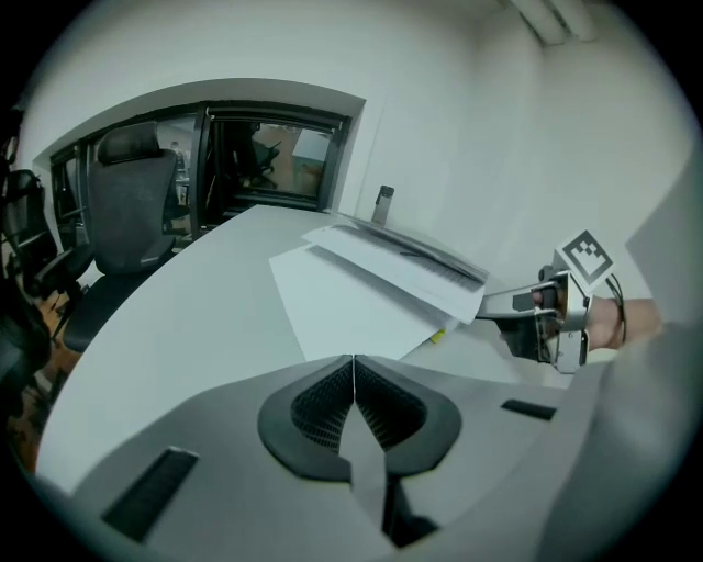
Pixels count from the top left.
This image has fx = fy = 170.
Tell me the distance from the viewpoint to point [269, 176]. Use centimeters. Return JSON.
Answer: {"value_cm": 143}
Depth to point [460, 206], please. Use centimeters. Return JSON.
Answer: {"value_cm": 77}
Figure out whether point [291, 272] or point [487, 193] is nearer the camera. Return JSON.
Answer: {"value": "point [291, 272]"}
